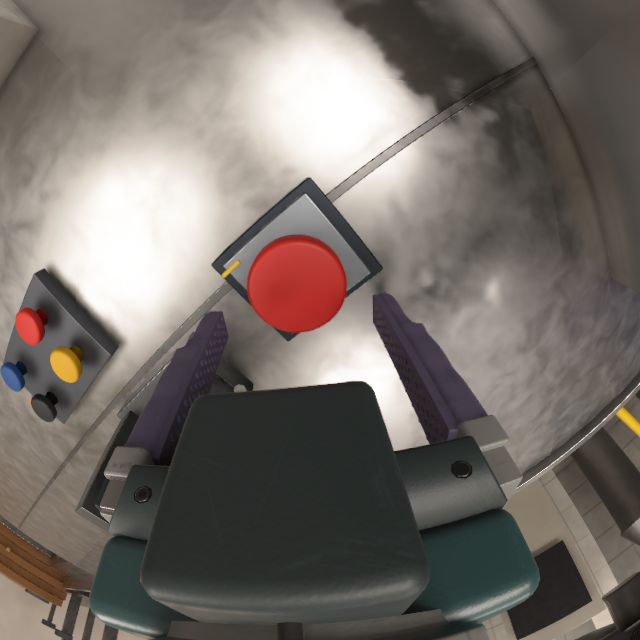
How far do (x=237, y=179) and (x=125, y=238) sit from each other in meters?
0.14

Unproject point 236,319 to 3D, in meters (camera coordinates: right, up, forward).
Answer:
(-0.092, 0.001, 0.336)

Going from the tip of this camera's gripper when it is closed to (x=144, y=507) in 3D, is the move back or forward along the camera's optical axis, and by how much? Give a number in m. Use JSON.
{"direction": "back", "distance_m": 0.119}

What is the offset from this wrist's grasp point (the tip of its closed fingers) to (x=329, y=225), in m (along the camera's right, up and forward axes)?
(0.019, 0.071, 0.066)

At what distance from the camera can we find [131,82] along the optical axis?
0.686 feet

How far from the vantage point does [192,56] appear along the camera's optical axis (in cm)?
20.7

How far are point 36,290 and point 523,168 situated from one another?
23.66 inches

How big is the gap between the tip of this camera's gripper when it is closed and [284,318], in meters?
0.05

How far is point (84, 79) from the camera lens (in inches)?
7.67

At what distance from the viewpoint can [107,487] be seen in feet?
0.20

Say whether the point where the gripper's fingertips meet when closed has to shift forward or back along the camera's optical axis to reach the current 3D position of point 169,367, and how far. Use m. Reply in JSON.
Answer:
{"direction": "back", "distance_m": 0.053}

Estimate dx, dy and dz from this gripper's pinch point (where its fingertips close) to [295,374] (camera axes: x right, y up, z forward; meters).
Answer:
(-0.018, -0.068, 0.205)

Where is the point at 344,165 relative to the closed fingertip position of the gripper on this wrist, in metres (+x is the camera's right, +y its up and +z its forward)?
(0.035, 0.145, 0.103)

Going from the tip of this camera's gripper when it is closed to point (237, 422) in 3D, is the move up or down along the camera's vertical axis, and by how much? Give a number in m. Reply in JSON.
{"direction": "down", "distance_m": 0.017}

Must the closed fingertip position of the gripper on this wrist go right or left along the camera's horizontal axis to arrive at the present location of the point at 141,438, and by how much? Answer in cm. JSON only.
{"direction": "left", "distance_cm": 4.3}

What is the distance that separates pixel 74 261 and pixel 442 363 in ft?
1.29

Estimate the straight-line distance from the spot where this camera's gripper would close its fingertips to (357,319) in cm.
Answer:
18.5

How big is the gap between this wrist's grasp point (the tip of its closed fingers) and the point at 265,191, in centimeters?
16.8

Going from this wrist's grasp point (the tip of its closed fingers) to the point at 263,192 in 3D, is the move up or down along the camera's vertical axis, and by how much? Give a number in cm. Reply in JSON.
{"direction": "up", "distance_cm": 12.0}

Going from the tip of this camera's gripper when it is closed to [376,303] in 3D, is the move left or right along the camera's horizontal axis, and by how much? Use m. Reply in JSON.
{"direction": "right", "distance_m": 0.041}
